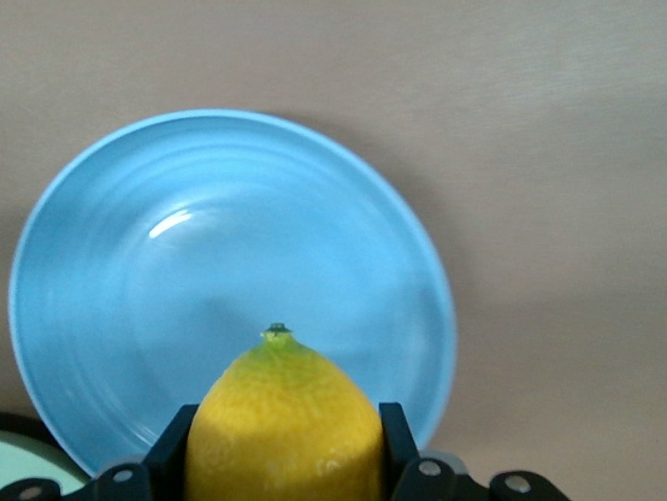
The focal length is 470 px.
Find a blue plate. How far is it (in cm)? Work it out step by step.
Pixel: (200, 228)
Endpoints: (9, 302), (441, 266)
Span in the image = sqrt((441 - 9)^2 + (302 - 266)^2) = 433 px
Physical span: about 19.0 cm
Distance from the camera = focal length * physical span / span in the image = 470 * 19.0 / 433 = 20.6 cm
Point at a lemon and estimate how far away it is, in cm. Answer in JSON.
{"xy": [285, 447], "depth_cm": 11.3}
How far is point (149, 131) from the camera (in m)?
0.191
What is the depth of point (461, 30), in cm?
19.0
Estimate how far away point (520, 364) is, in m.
0.218
